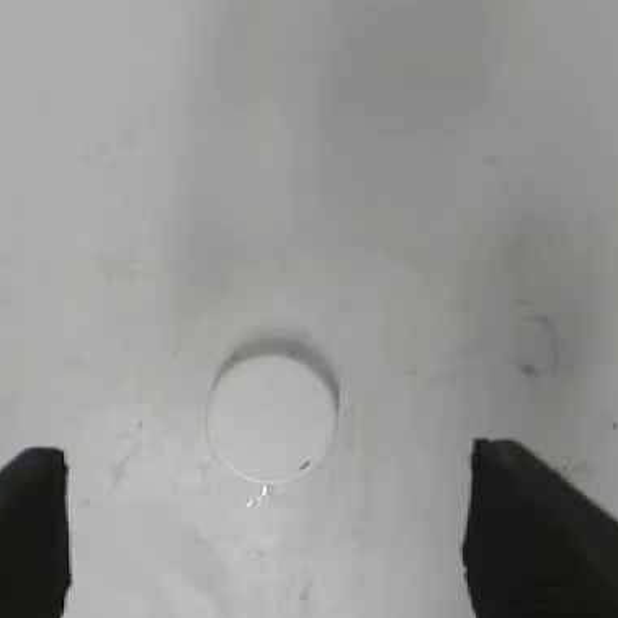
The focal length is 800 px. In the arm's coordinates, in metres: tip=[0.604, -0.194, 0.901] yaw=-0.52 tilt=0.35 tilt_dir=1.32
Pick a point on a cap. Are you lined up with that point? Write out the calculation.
Cap: pixel (272, 419)
Going straight down, the gripper lands at: (298, 386)
Gap right in the image ≈ -0.008 m
Gap up in the image ≈ -0.009 m
Image right, in the arm's axes = (cos(yaw), sin(yaw)) = (cos(-0.52), sin(-0.52)) = (0.868, -0.497)
Image up, in the arm's axes = (-sin(yaw), cos(yaw)) = (0.497, 0.868)
Move = gap right × image right + gap up × image up = -0.008 × (0.868, -0.497) + (-0.009) × (0.497, 0.868) = (-0.011, -0.004) m
New position = tip + move = (0.604, -0.194) + (-0.011, -0.004) = (0.593, -0.198) m
Distance to move = √((-0.011)² + (-0.004)²) = 0.012 m
Lined up (within 0.02 m)? 0.012 < 0.02, so yes
